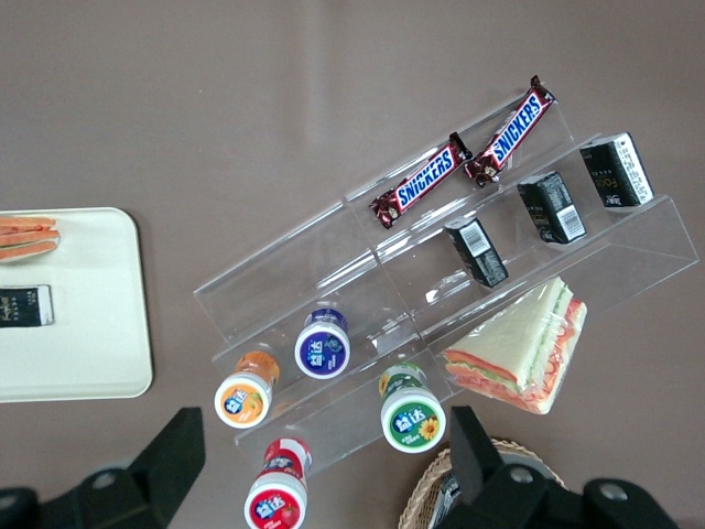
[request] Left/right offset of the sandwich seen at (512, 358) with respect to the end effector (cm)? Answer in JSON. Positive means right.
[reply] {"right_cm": 13.9}
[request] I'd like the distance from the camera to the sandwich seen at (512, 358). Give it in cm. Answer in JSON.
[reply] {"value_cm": 35.6}
